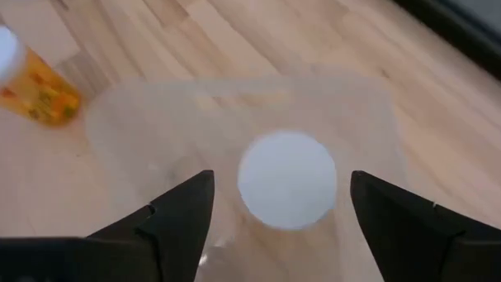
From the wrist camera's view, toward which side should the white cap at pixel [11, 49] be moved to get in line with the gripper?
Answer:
Right
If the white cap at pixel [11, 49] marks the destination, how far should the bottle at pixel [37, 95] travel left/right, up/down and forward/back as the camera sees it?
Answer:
Left by 0.1cm, up by 2.5cm, back by 1.7cm
